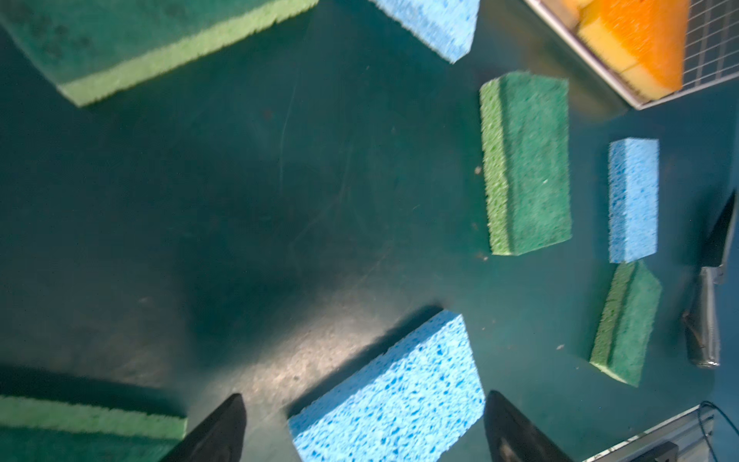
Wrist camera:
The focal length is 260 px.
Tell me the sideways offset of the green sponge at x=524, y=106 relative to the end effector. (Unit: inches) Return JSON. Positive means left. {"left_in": -4.2}
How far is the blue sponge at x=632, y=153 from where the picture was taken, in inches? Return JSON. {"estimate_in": 10.3}
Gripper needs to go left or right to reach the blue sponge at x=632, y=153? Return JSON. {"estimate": "right"}
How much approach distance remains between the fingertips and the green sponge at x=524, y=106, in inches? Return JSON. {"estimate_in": 5.3}
